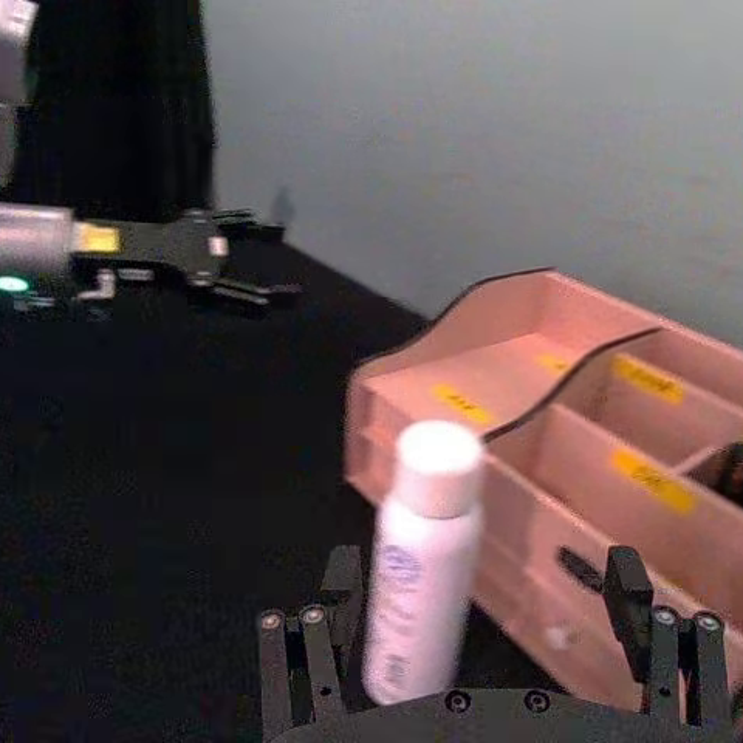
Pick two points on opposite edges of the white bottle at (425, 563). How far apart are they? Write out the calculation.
True span ≈ 4.3 cm
Edges: (373, 558), (474, 569)
Span in pixels = sqrt((474 - 373)^2 + (569 - 558)^2) = 102 px
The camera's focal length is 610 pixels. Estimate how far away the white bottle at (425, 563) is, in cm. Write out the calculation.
Depth = focal length * true span / span in pixels = 610 * 4.3 / 102 = 25.7 cm
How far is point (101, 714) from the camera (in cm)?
27.4
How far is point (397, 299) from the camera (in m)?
0.762
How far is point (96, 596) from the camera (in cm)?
32.8
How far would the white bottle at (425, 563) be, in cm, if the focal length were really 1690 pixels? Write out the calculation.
Depth = focal length * true span / span in pixels = 1690 * 4.3 / 102 = 71.2 cm
